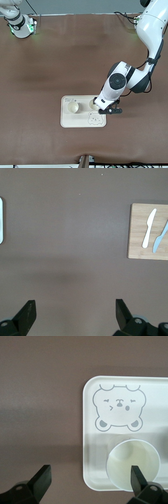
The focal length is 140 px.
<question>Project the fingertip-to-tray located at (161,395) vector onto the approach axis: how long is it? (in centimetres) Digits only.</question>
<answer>11.0</answer>
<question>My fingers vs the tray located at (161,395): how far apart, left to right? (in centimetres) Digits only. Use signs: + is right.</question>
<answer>+13.2</answer>
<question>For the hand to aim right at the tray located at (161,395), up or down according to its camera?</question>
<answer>up</answer>
